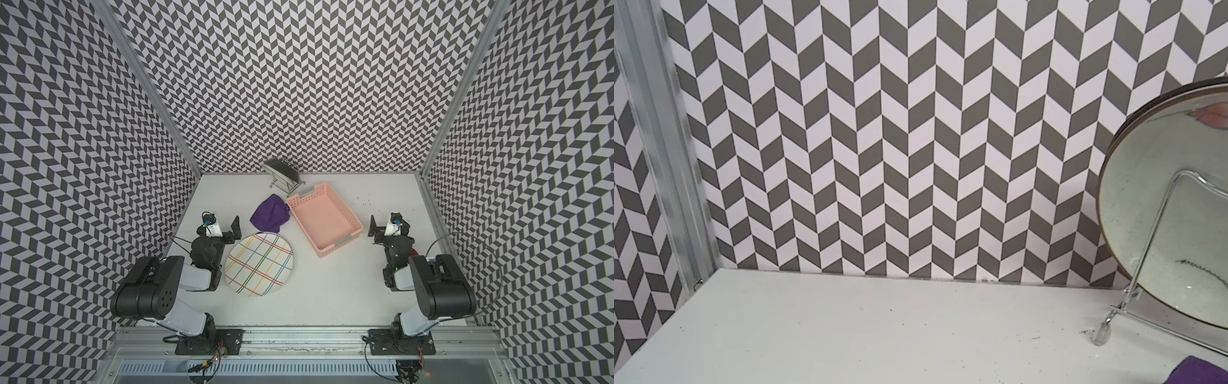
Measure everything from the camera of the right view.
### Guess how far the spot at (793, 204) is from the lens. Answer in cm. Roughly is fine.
48 cm

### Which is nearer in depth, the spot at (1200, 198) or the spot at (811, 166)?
the spot at (1200, 198)

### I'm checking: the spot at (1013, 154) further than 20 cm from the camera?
yes

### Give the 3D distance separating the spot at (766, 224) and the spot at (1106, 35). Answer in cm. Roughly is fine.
37 cm

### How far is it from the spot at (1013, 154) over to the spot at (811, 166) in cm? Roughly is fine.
20 cm

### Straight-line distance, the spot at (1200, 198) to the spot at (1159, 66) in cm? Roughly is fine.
16 cm

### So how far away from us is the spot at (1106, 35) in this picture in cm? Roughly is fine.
43 cm

